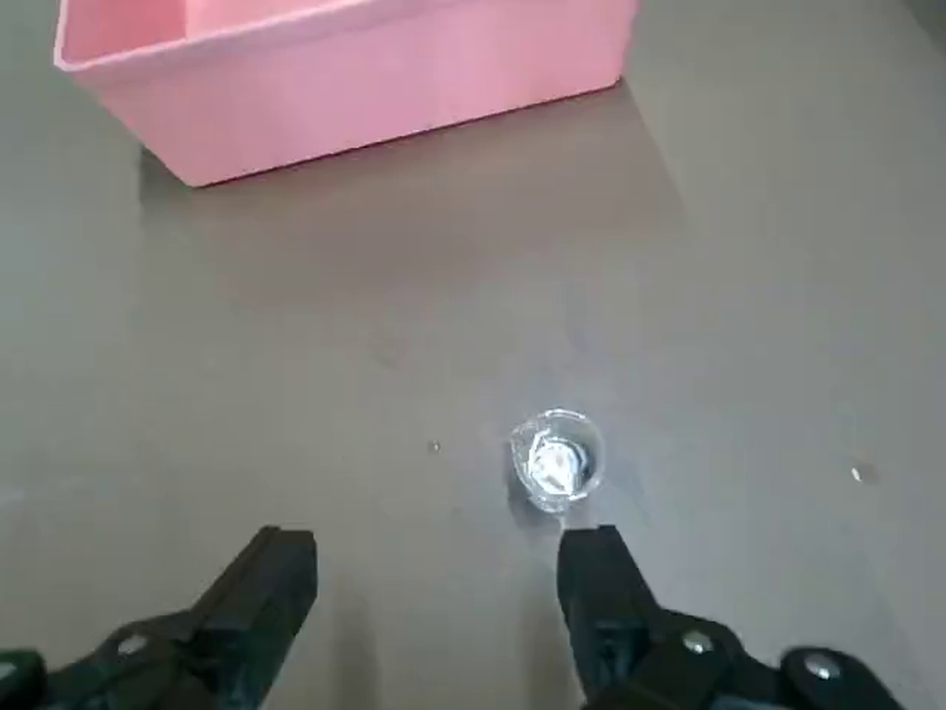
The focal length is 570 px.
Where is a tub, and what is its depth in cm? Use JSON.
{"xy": [342, 74], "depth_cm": 32.0}
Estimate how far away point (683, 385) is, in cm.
29.1
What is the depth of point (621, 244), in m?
0.33
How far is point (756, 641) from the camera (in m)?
0.24
